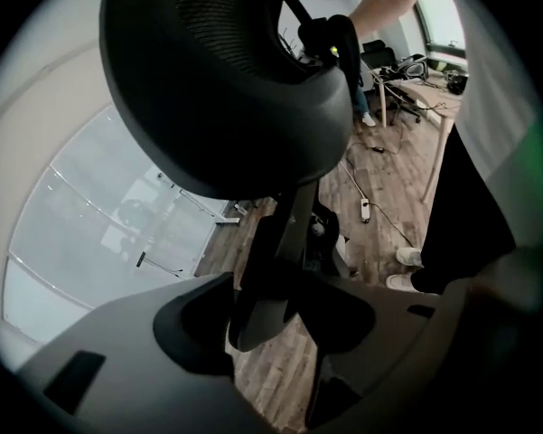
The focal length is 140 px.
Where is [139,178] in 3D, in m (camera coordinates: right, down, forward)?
(-1.626, -0.460, 1.226)

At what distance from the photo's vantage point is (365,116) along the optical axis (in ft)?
4.700

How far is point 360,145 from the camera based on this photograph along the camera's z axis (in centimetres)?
139.2

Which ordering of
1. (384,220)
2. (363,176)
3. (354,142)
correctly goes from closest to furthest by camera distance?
1. (384,220)
2. (363,176)
3. (354,142)

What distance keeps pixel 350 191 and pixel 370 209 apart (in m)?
0.275

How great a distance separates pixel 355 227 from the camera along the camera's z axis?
3.358 feet

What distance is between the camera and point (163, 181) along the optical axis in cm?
148.9

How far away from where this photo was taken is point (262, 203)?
180.6 centimetres

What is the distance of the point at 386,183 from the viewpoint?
103.1 centimetres

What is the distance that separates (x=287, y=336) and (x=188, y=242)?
67.32 inches

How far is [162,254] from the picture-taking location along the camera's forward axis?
146.2cm

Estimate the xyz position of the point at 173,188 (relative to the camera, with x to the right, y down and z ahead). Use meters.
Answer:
(-1.348, -0.385, 1.605)

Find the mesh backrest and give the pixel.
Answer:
(230, 80)

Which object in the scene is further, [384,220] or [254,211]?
[254,211]

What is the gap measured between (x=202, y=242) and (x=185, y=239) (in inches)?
11.25

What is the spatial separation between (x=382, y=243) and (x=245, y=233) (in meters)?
1.412

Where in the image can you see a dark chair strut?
(280, 251)

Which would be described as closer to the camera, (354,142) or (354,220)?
(354,220)

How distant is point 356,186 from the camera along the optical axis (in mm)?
1191
